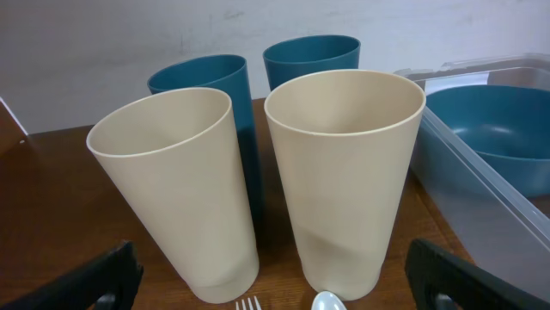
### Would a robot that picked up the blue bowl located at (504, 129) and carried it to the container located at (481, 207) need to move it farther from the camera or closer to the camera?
Closer

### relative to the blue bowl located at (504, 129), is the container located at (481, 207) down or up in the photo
Down

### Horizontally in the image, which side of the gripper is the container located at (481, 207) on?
Right

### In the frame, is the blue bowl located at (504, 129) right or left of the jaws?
Right

